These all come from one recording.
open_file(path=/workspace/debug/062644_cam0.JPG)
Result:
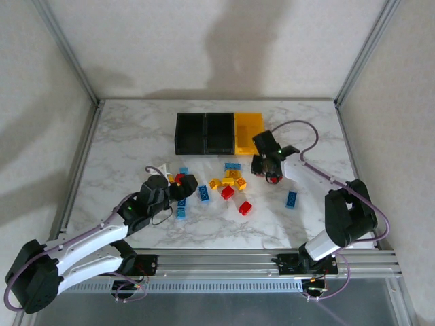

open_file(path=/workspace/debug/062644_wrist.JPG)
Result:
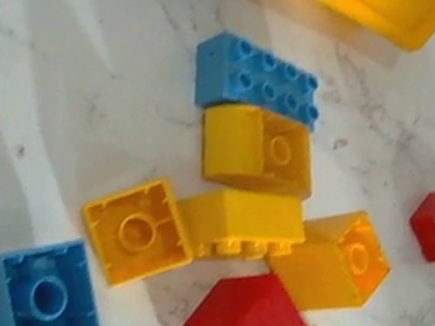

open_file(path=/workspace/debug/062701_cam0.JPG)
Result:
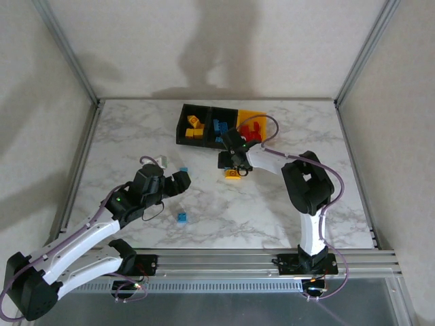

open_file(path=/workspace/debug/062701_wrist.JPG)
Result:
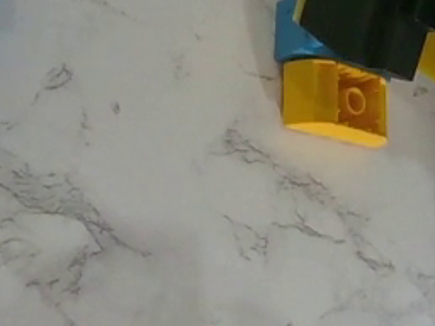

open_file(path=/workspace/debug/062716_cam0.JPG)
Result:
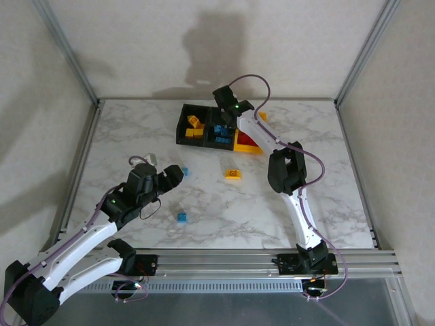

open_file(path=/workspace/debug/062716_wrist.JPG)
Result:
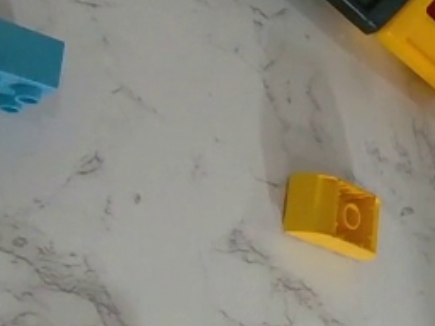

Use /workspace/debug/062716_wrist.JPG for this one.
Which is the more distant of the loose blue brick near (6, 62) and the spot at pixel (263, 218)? Comparing how far the loose blue brick near (6, 62) and the spot at pixel (263, 218) are from the camera, the farther is the spot at pixel (263, 218).
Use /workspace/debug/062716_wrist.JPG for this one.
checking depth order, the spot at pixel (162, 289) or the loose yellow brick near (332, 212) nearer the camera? Checking the spot at pixel (162, 289) against the loose yellow brick near (332, 212), the one with less depth is the spot at pixel (162, 289).
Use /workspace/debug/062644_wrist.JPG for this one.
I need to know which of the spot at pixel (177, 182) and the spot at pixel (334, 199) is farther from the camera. In terms of distance to the camera, between the spot at pixel (177, 182) and the spot at pixel (334, 199) the larger belongs to the spot at pixel (334, 199).
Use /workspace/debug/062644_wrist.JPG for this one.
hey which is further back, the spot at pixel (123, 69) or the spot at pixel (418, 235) When the spot at pixel (123, 69) and the spot at pixel (418, 235) are compared by camera distance, the farther is the spot at pixel (418, 235).
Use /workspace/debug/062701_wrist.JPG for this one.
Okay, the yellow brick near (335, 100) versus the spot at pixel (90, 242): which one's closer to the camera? Of the two, the yellow brick near (335, 100) and the spot at pixel (90, 242), the one nearest the camera is the spot at pixel (90, 242).
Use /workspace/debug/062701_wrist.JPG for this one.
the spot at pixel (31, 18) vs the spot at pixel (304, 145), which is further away Between the spot at pixel (304, 145) and the spot at pixel (31, 18), the one that lies farther from the camera is the spot at pixel (304, 145).
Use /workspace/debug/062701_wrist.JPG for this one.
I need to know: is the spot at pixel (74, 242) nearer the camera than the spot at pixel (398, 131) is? Yes
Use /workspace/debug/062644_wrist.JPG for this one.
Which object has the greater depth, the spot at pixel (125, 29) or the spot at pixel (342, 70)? Given the spot at pixel (125, 29) and the spot at pixel (342, 70), the farther one from the lens is the spot at pixel (342, 70).
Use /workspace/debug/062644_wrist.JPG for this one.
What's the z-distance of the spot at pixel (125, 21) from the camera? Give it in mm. The camera is separated from the spot at pixel (125, 21) by 281 millimeters.
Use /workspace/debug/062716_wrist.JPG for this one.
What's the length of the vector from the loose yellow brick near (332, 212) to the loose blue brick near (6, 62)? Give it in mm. The distance separating the loose yellow brick near (332, 212) and the loose blue brick near (6, 62) is roughly 183 millimeters.
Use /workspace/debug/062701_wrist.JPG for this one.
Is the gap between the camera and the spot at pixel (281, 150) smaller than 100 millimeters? No
